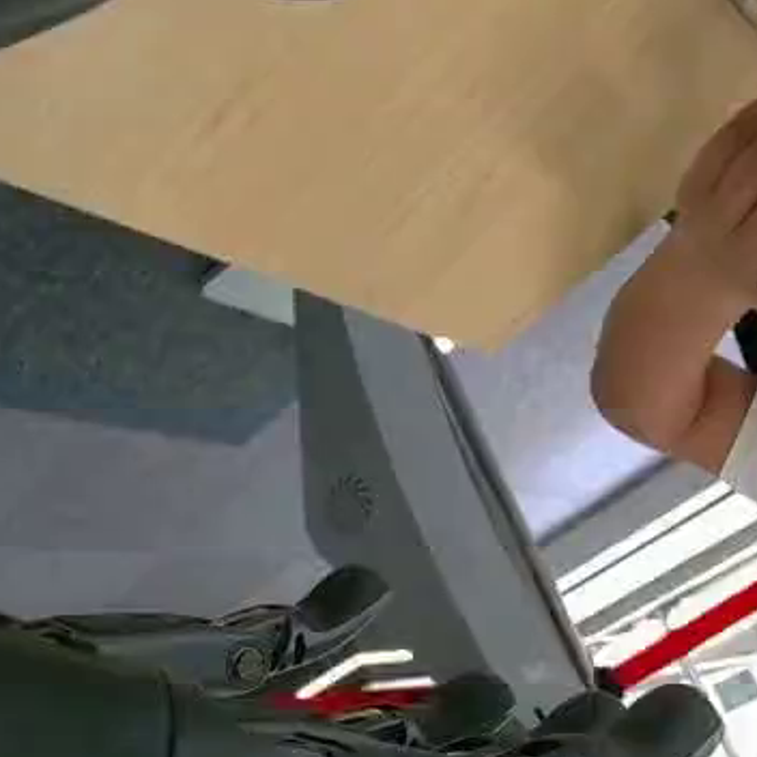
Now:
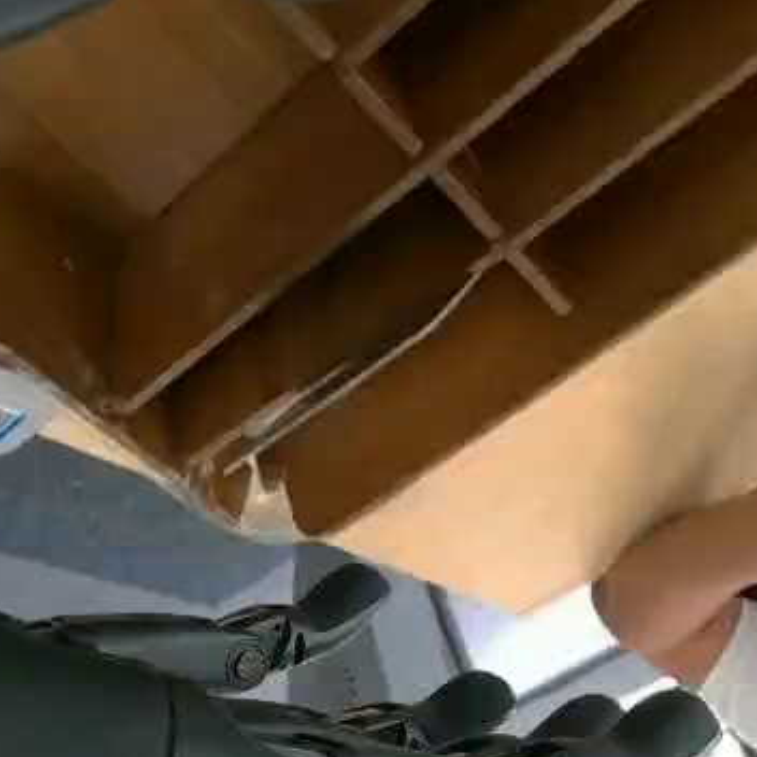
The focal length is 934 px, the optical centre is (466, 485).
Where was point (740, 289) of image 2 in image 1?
out of view
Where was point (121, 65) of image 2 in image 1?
out of view
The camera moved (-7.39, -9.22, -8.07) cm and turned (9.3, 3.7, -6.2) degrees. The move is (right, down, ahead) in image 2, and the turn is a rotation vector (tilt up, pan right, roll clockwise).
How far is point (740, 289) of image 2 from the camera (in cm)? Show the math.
Same point in image 1: out of view, so can't triangulate
Estimated depth ≈ 48.3 cm
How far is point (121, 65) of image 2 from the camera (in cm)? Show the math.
Same point in image 1: out of view, so can't triangulate
Estimated depth ≈ 22.6 cm
